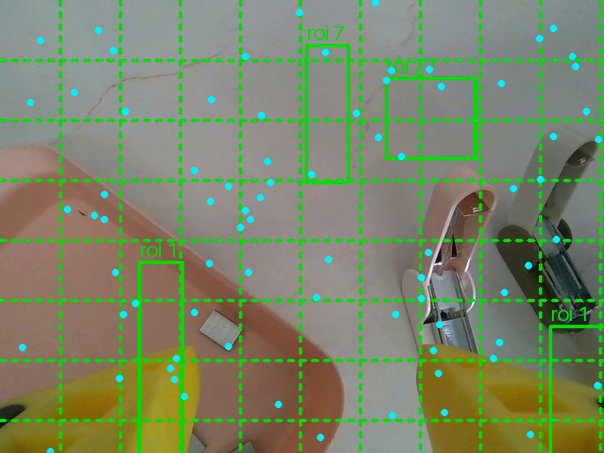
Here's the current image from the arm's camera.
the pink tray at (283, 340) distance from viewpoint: 0.16 metres
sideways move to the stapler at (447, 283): 0.07 metres right
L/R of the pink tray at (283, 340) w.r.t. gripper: left
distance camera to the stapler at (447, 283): 0.18 metres
